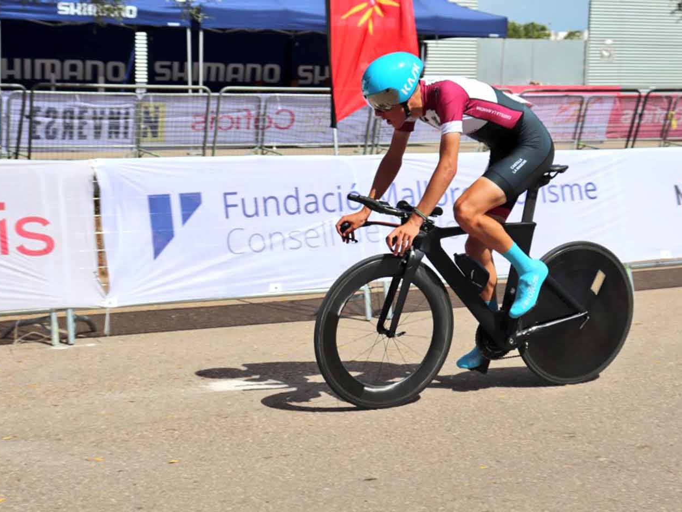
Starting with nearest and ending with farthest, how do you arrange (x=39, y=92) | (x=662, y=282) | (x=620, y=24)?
(x=662, y=282), (x=39, y=92), (x=620, y=24)

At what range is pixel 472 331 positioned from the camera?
734 cm

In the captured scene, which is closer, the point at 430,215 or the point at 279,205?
the point at 430,215

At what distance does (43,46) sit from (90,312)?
18.5 meters

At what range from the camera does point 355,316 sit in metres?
5.40

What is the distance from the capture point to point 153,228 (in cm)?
735

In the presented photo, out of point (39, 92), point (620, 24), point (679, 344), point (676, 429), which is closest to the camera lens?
point (676, 429)

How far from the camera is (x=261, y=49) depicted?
2695 cm

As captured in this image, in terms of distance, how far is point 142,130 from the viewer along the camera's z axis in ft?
48.2

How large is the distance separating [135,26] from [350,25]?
50.4 feet

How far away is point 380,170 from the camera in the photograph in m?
5.44

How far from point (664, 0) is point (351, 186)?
4205 centimetres

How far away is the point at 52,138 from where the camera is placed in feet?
46.6

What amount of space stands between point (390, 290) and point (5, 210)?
3.12m

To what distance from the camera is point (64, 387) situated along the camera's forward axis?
18.7 feet

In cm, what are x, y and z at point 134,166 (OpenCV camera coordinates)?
(-152, -66, 735)

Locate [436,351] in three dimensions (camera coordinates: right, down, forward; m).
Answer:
(0.51, 0.50, 5.29)

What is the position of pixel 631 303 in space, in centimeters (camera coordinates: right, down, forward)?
(168, 27, 581)

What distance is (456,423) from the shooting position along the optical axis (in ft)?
16.4

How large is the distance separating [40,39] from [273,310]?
18754mm

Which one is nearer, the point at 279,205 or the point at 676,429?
the point at 676,429

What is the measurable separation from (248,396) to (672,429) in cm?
222

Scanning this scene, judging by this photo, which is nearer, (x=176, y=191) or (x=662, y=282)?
(x=176, y=191)
